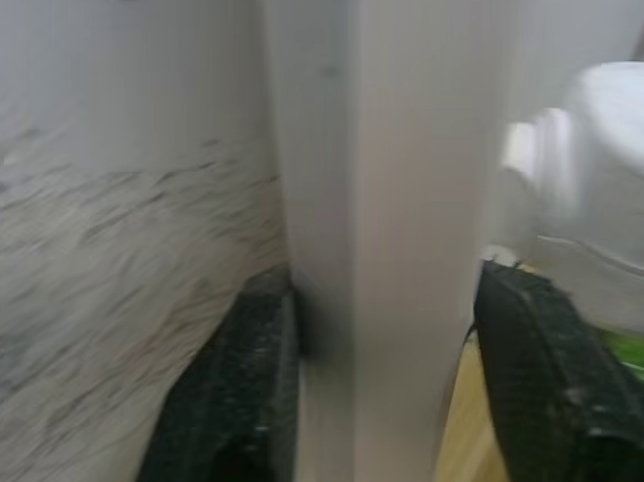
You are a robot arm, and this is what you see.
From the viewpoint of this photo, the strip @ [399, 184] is 66 millimeters away.
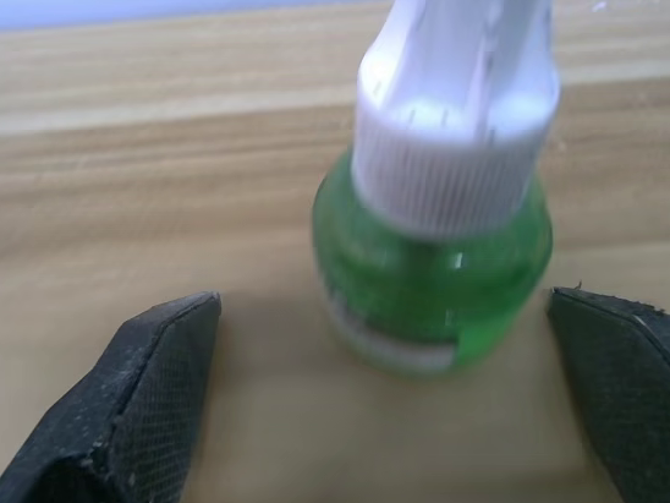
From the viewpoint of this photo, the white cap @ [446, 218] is 67 millimeters away.
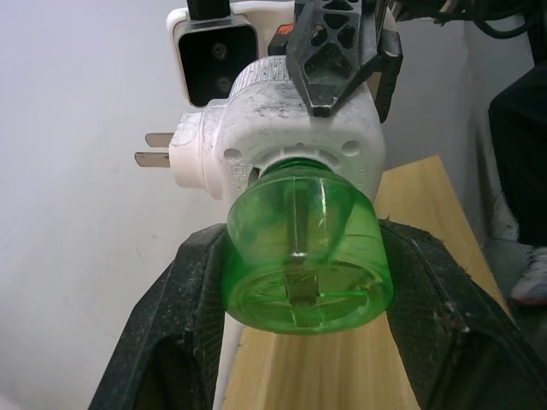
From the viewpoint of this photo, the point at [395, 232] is 84 millimeters away.
